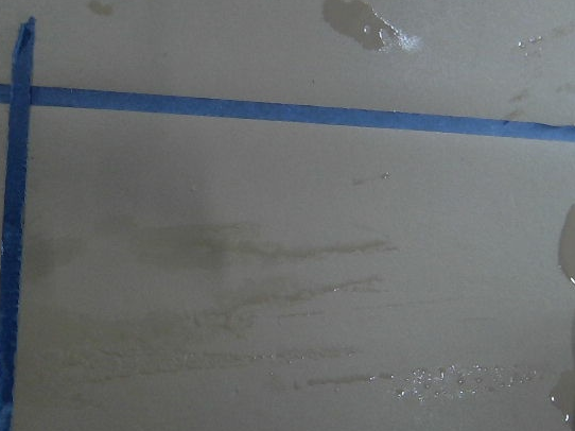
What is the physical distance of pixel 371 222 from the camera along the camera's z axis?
27.9 centimetres

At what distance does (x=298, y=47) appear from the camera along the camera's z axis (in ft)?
0.910

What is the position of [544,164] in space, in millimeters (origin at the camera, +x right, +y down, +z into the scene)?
(154, -31, 296)

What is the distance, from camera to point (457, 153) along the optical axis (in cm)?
28.8

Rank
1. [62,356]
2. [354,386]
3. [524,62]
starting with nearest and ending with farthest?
[62,356] < [354,386] < [524,62]

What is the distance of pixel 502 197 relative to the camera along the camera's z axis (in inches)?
11.46

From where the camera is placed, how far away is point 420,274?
282 mm

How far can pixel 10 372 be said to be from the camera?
0.811ft

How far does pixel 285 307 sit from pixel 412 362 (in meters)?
0.079

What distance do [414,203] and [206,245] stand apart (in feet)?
0.393

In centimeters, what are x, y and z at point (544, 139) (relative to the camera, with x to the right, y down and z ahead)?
(15.5, -4.6, 29.7)

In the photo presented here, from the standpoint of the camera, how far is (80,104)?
0.259 m

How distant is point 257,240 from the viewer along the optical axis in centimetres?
26.9

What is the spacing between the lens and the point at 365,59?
283 millimetres

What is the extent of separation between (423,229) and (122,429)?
19.5 centimetres

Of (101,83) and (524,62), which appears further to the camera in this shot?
(524,62)

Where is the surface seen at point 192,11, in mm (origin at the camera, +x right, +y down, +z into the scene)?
(-51, -111, 270)

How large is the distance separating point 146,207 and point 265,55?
105mm

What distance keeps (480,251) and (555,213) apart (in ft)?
0.176

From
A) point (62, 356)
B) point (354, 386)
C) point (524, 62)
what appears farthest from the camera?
point (524, 62)

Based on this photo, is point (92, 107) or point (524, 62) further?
point (524, 62)

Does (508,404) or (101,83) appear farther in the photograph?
(508,404)

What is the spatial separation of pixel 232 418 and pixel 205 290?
0.230 ft
